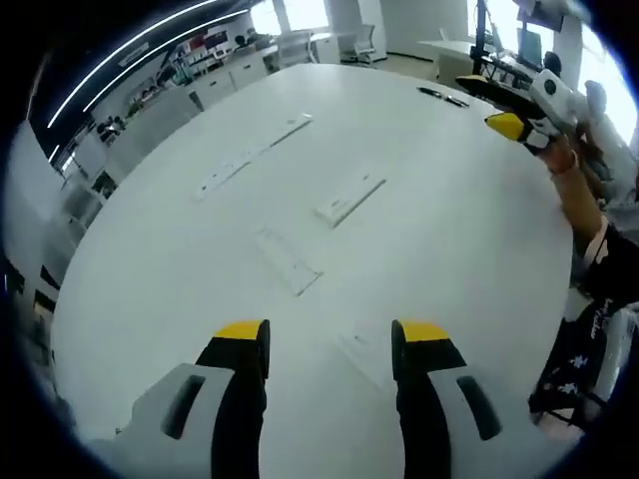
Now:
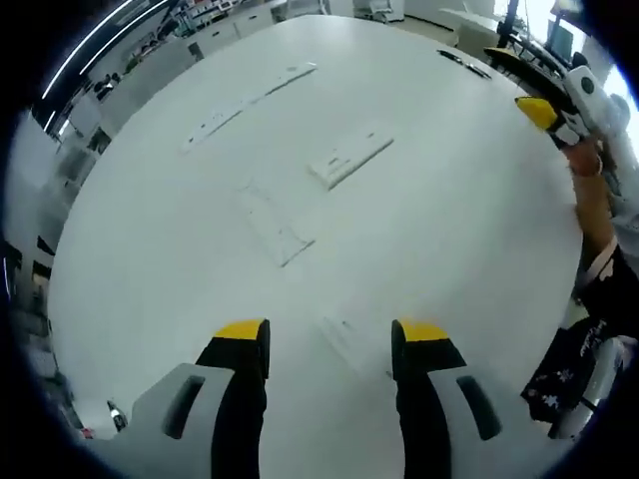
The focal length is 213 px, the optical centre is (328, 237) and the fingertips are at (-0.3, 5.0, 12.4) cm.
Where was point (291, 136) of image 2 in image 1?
[296, 184]
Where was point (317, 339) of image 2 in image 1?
[333, 354]
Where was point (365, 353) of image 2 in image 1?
[383, 367]
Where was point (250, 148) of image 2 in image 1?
[261, 196]
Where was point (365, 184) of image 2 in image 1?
[365, 219]
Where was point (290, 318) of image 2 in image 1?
[306, 337]
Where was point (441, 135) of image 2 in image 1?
[428, 168]
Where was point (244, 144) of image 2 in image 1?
[255, 192]
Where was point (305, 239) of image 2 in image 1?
[316, 271]
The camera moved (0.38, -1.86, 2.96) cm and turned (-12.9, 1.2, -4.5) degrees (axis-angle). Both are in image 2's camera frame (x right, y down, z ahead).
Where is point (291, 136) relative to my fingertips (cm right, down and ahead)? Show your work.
In image 1: (296, 184)
Lens distortion: too large to triangulate
Depth ≈ 25.1 cm
Right of the camera ≈ -4.8 cm
Down from the camera ≈ -13.1 cm
From the fingertips = (right, down, depth) - fingertips = (-4.8, -13.1, 25.1) - (-0.3, 5.0, 12.4) = (-4.5, -18.1, 12.7) cm
Between the fingers? no
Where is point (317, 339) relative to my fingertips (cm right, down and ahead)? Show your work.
In image 1: (333, 354)
Lens distortion: too large to triangulate
Depth ≈ 17.0 cm
Right of the camera ≈ -1.0 cm
Down from the camera ≈ 9.0 cm
From the fingertips = (right, down, depth) - fingertips = (-1.0, 9.0, 17.0) - (-0.3, 5.0, 12.4) = (-0.7, 4.0, 4.6) cm
Between the fingers? no
